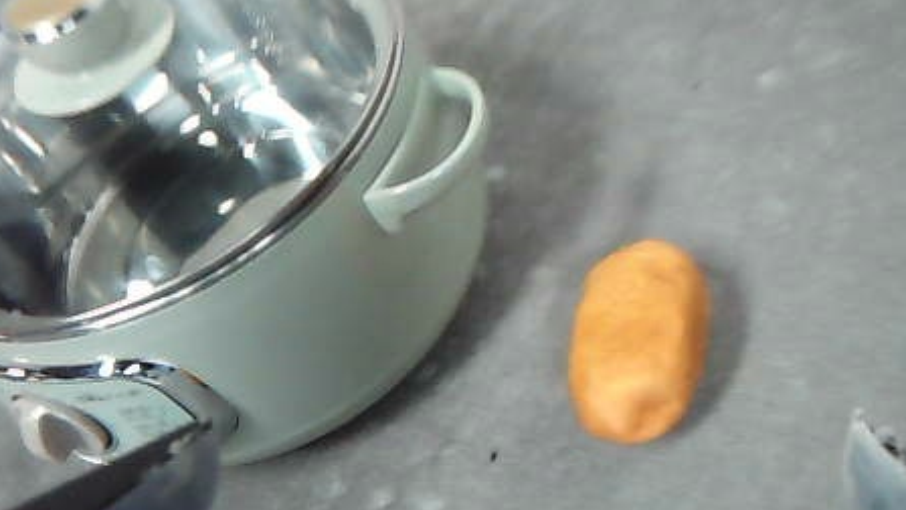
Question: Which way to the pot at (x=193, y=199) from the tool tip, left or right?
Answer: With the gripper as reference, the pot at (x=193, y=199) sits to the left.

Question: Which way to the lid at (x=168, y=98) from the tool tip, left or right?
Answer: With the gripper as reference, the lid at (x=168, y=98) sits to the left.

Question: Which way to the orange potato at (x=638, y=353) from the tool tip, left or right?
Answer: With the gripper as reference, the orange potato at (x=638, y=353) sits to the right.

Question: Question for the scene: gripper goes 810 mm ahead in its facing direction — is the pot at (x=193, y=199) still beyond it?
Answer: no

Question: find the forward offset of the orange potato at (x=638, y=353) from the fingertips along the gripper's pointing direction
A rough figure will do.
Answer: The forward distance from the fingertips along the approach axis to the orange potato at (x=638, y=353) is 21 cm.

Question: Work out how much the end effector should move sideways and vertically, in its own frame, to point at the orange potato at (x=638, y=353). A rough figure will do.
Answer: The alignment correction needed for the orange potato at (x=638, y=353) in the gripper frame is 3 cm right and 9 cm down.

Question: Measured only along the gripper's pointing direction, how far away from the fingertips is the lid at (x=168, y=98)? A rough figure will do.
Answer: The fingertips would draw level with the lid at (x=168, y=98) after a forward move of 35 cm.

